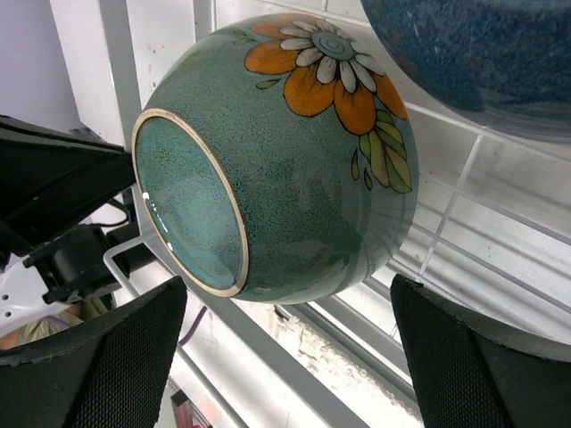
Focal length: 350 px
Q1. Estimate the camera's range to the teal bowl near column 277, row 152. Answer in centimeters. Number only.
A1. 12.3

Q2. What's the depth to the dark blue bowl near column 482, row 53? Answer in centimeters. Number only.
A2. 7.0

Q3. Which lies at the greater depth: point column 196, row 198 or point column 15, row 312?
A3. point column 15, row 312

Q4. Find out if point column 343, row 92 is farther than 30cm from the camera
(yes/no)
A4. No

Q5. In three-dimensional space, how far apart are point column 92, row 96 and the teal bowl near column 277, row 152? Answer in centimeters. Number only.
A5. 49.4

